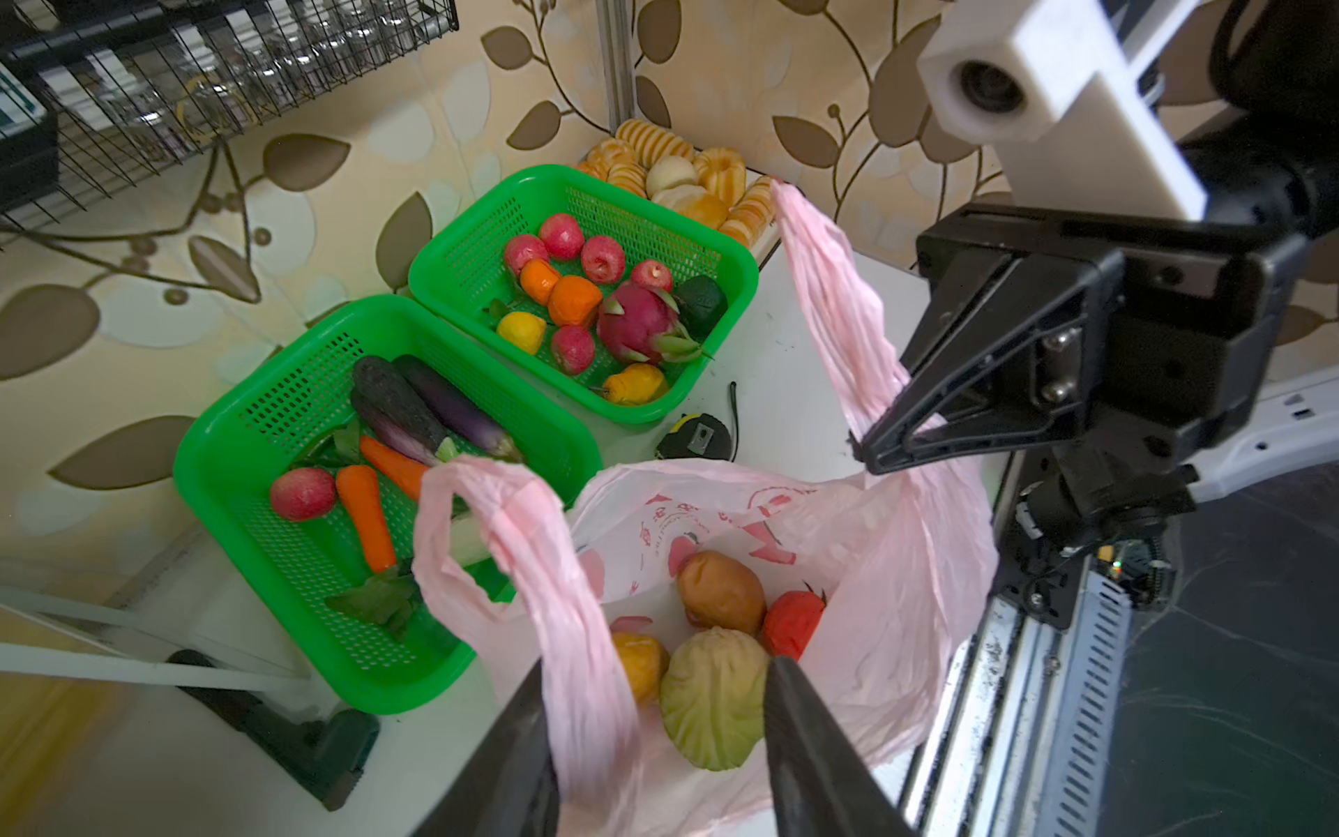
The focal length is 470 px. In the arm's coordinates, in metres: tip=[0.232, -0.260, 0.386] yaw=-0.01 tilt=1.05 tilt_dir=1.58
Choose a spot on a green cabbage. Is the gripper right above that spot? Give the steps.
Green cabbage: at (713, 706)
Where the gripper would land: (678, 733)
Gap right in the picture ≈ 0.027 m
Gap up in the picture ≈ 0.014 m
Picture right, in the arm's axes = (cos(yaw), sin(yaw)) = (cos(-0.01), sin(-0.01)) = (1.000, -0.010)
Picture up, in the arm's axes = (-sin(yaw), cos(yaw)) = (0.010, 1.000)
Move = gap right × picture right + gap up × picture up = 0.027 × (1.000, -0.010) + 0.014 × (0.010, 1.000) = (0.027, 0.014) m
Goal = tip + move = (0.232, -0.260) + (0.027, 0.014) = (0.259, -0.246) m
Distance to move = √(0.027² + 0.014²) = 0.030 m
Lined up (within 0.02 m)? 0.030 ≥ 0.02, so no
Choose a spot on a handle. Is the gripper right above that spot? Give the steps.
Handle: at (586, 653)
Where the gripper would land: (678, 733)
Gap right in the picture ≈ -0.013 m
Gap up in the picture ≈ 0.003 m
Picture right, in the arm's axes = (cos(yaw), sin(yaw)) = (cos(-0.01), sin(-0.01)) = (1.000, -0.010)
Picture up, in the arm's axes = (-sin(yaw), cos(yaw)) = (0.010, 1.000)
Move = gap right × picture right + gap up × picture up = -0.013 × (1.000, -0.010) + 0.003 × (0.010, 1.000) = (-0.013, 0.003) m
Goal = tip + move = (0.232, -0.260) + (-0.013, 0.003) = (0.219, -0.257) m
Distance to move = √((-0.013)² + 0.003²) = 0.013 m
Lined up (within 0.02 m)? 0.013 < 0.02, so yes
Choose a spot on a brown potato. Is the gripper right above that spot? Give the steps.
Brown potato: at (720, 590)
Where the gripper would land: (678, 733)
Gap right in the picture ≈ 0.037 m
Gap up in the picture ≈ 0.094 m
Picture right, in the arm's axes = (cos(yaw), sin(yaw)) = (cos(-0.01), sin(-0.01)) = (1.000, -0.010)
Picture up, in the arm's axes = (-sin(yaw), cos(yaw)) = (0.010, 1.000)
Move = gap right × picture right + gap up × picture up = 0.037 × (1.000, -0.010) + 0.094 × (0.010, 1.000) = (0.038, 0.094) m
Goal = tip + move = (0.232, -0.260) + (0.038, 0.094) = (0.270, -0.166) m
Distance to move = √(0.038² + 0.094²) = 0.101 m
Lined up (within 0.02 m)? 0.101 ≥ 0.02, so no
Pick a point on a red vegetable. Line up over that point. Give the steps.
Red vegetable: at (793, 623)
Where the gripper would land: (678, 733)
Gap right in the picture ≈ 0.092 m
Gap up in the picture ≈ 0.067 m
Picture right, in the arm's axes = (cos(yaw), sin(yaw)) = (cos(-0.01), sin(-0.01)) = (1.000, -0.010)
Picture up, in the arm's axes = (-sin(yaw), cos(yaw)) = (0.010, 1.000)
Move = gap right × picture right + gap up × picture up = 0.092 × (1.000, -0.010) + 0.067 × (0.010, 1.000) = (0.093, 0.066) m
Goal = tip + move = (0.232, -0.260) + (0.093, 0.066) = (0.325, -0.194) m
Distance to move = √(0.093² + 0.066²) = 0.114 m
Lined up to begin with (within 0.02 m)? 0.114 ≥ 0.02, so no
